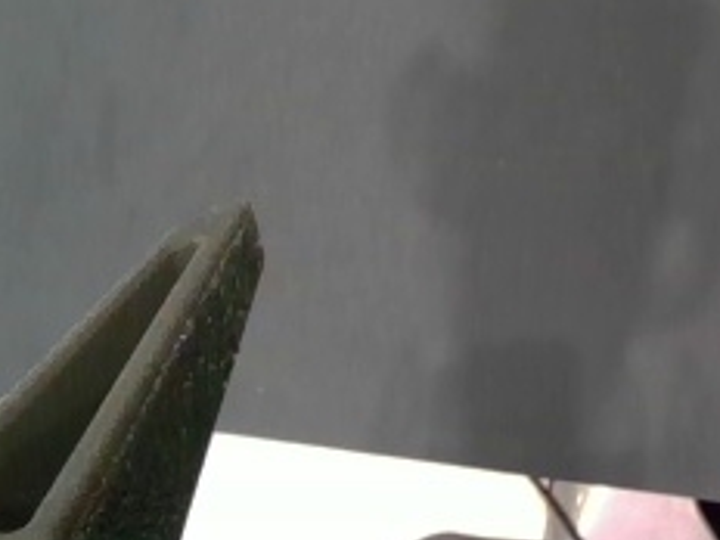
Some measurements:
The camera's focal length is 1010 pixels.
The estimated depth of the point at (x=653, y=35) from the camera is 0.332 meters.
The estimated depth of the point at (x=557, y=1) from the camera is 0.335 meters.
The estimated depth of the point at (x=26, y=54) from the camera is 0.382 meters.
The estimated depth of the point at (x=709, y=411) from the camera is 0.382 meters.
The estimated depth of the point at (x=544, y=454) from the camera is 0.404 meters.
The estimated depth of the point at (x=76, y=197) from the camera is 0.400 meters.
